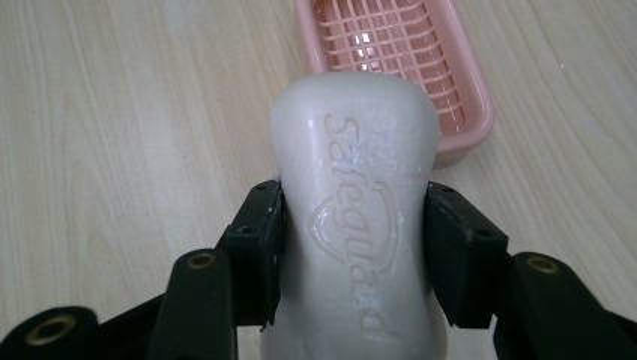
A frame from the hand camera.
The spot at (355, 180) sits 79 millimetres from the camera.
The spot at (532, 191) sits 189 millimetres from the camera.
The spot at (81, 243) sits 179 millimetres from the camera.
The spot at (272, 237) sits 77 millimetres from the camera.
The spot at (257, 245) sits 68 millimetres from the camera.
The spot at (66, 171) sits 187 millimetres from the camera.
